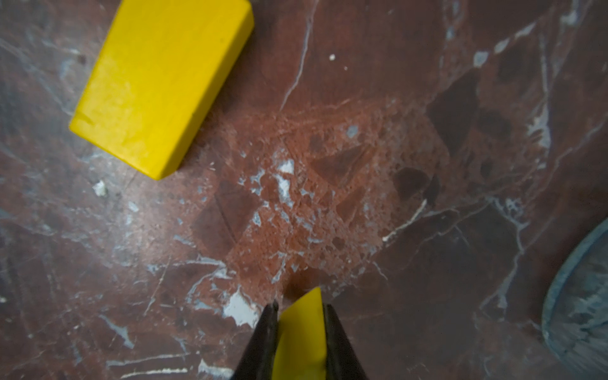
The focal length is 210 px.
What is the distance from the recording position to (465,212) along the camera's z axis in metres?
0.109

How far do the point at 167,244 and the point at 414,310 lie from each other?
0.135m

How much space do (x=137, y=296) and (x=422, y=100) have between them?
153mm

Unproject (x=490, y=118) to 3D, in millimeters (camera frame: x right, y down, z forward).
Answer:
(88, -31, 98)

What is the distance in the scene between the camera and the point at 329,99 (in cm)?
8.7

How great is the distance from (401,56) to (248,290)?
0.390 ft

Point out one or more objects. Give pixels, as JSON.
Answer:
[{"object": "vase", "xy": [582, 312]}]

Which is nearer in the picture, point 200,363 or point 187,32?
point 187,32

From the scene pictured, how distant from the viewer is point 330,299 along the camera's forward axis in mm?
113

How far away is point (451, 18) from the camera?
84mm

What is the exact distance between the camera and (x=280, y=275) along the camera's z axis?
10.6cm

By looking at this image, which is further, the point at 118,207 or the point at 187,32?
the point at 118,207

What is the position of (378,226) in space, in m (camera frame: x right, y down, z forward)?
(0.040, 0.017, 0.105)

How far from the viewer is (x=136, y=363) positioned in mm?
109

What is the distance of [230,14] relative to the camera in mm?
64

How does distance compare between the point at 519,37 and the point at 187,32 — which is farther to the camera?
the point at 519,37

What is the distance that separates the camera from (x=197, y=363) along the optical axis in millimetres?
113
